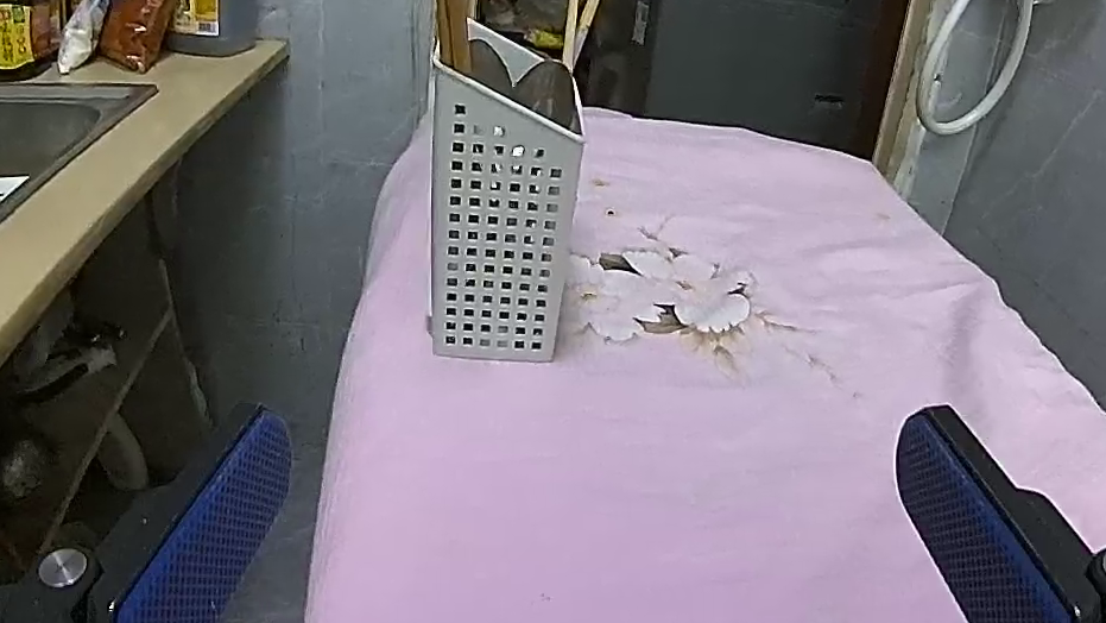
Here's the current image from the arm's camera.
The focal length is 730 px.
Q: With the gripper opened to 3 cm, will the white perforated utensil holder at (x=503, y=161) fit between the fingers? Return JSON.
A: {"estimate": false}
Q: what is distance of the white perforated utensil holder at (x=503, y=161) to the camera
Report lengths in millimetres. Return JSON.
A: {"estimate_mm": 351}
